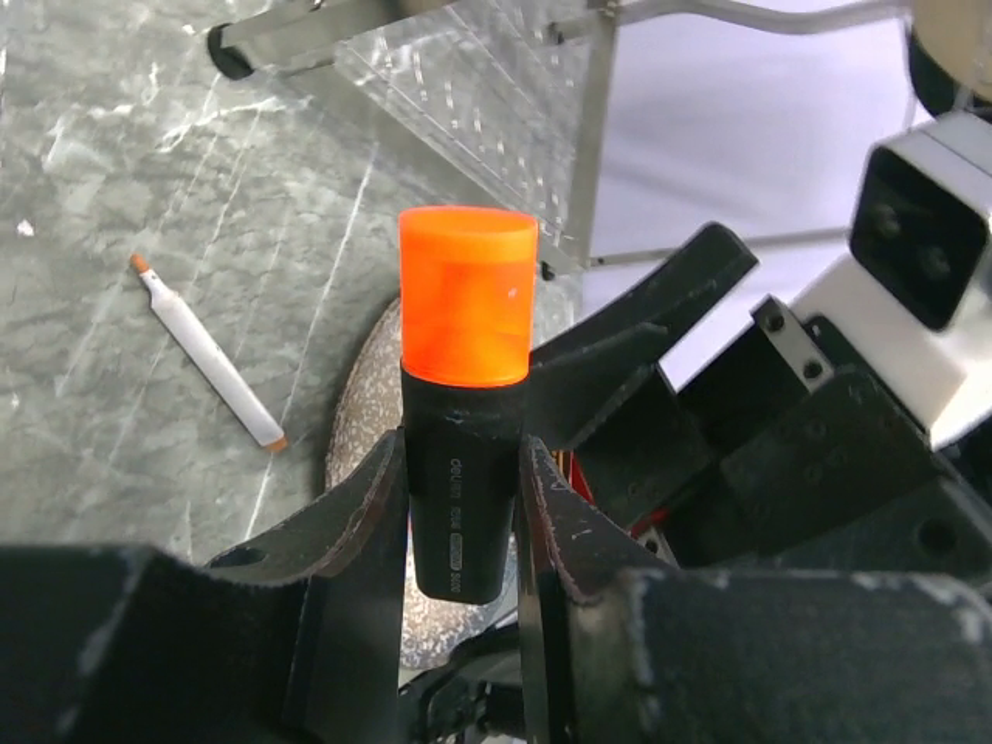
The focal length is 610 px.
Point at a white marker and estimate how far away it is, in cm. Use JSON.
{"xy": [171, 306], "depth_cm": 25.5}
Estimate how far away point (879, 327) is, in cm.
16.4
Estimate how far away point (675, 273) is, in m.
0.194
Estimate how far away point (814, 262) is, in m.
0.663
